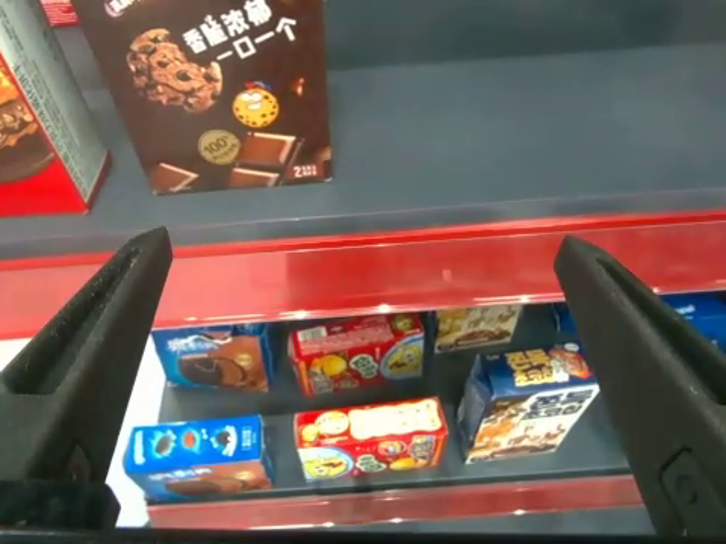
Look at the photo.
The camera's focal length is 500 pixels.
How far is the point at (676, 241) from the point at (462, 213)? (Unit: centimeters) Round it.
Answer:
10 cm
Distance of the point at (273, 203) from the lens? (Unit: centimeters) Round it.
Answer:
22 cm
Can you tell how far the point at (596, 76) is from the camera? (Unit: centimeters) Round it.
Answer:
29 cm
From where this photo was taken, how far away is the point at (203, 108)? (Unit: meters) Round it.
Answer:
0.19 m
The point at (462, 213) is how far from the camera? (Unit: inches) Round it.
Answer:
9 in
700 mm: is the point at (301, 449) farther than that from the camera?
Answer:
no
